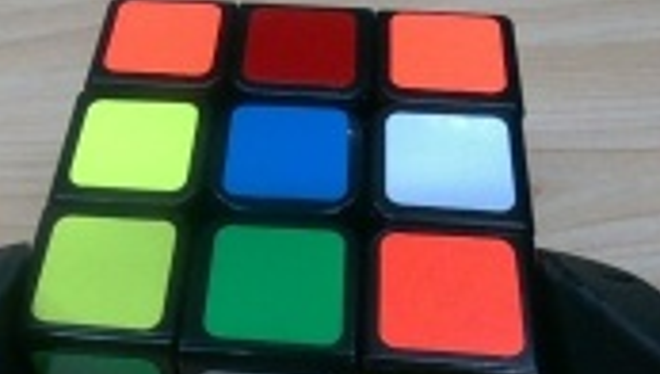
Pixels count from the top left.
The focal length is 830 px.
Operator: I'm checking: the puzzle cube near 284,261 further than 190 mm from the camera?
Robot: No
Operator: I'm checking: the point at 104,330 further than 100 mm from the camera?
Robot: No
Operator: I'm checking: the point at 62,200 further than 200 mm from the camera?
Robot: No
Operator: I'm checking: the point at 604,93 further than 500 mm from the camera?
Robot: No
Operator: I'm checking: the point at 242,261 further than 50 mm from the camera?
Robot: Yes
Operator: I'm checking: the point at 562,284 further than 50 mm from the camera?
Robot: Yes
